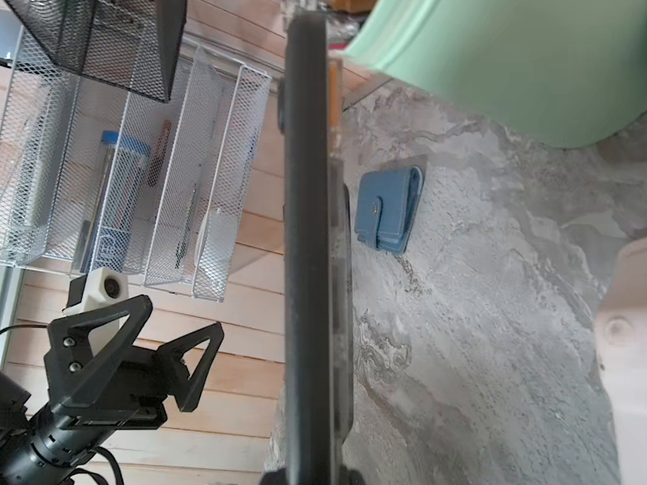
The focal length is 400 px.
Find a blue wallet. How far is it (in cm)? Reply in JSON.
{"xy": [387, 189], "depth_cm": 41.9}
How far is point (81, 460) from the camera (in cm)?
33.6
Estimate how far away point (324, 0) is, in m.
0.174
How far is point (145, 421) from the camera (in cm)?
33.6
